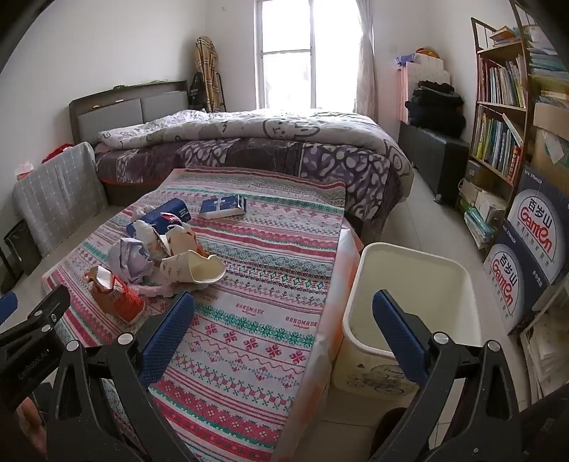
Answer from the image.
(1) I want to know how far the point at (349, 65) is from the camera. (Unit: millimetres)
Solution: 1945 mm.
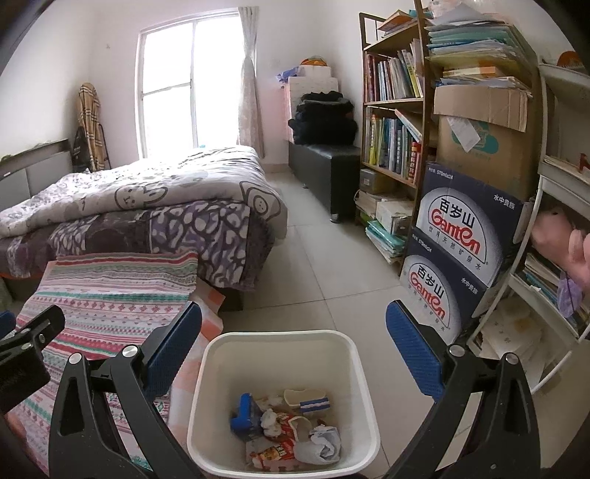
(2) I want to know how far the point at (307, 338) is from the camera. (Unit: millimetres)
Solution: 327 mm.
